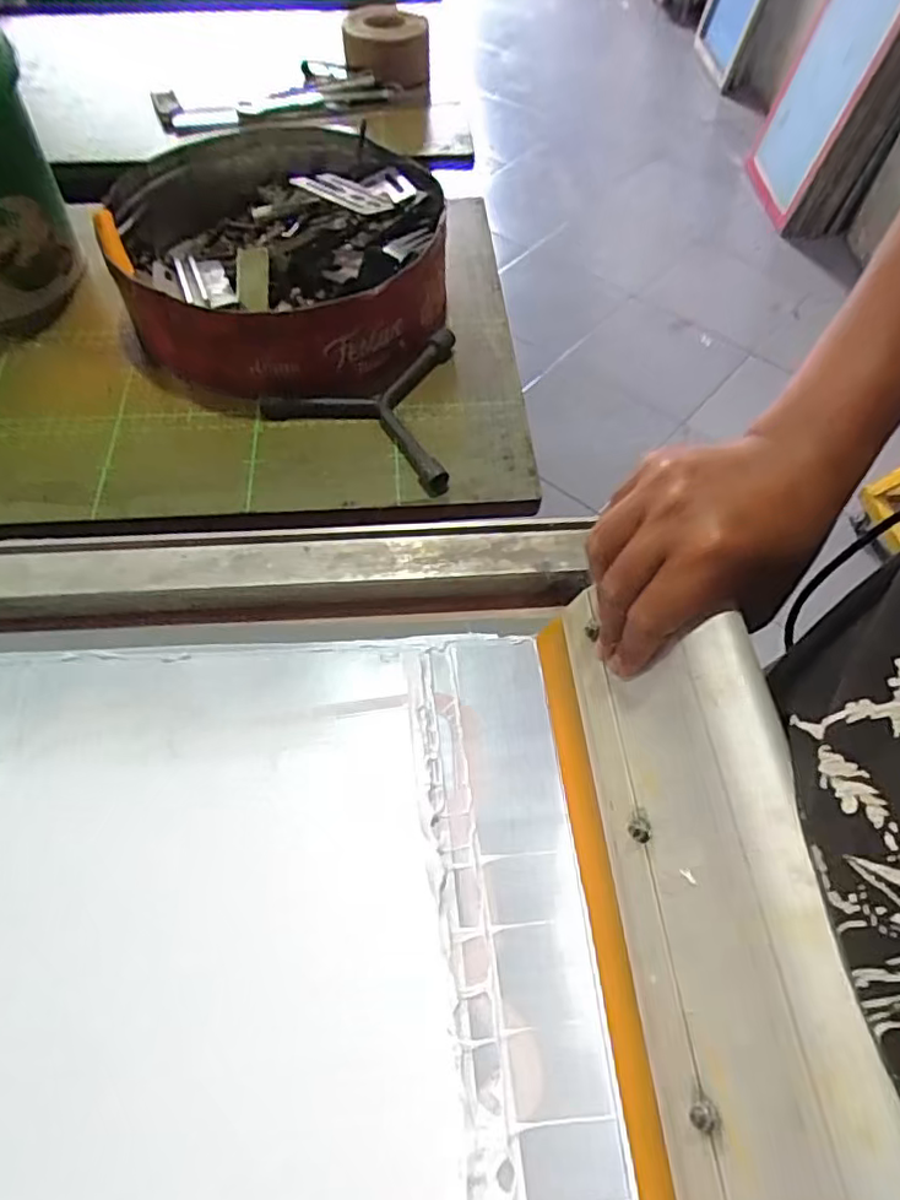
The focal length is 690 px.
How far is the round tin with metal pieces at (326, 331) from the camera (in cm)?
56.3
